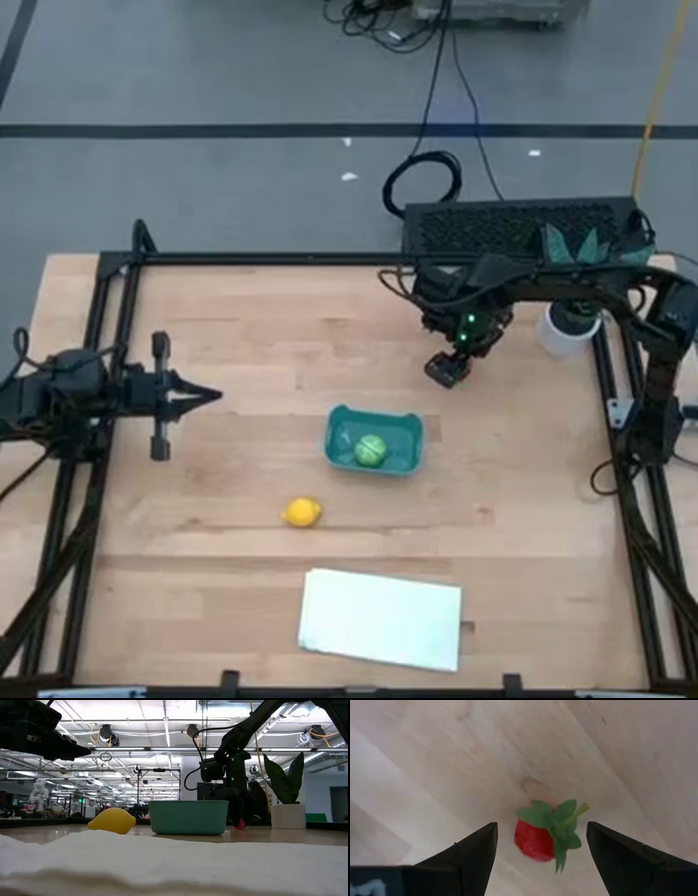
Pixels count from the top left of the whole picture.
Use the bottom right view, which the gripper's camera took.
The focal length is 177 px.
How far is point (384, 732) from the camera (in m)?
0.096
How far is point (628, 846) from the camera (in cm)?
7.1
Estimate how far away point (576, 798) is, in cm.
10.7
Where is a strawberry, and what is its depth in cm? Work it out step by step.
Pixel: (541, 835)
Edge pixels: (515, 834), (553, 850)
Size in pixels = sqrt((553 - 515)^2 + (850 - 834)^2) = 41 px
True size: about 2.2 cm
Depth = focal length * true size / size in pixels = 177 * 2.2 / 41 = 9.5 cm
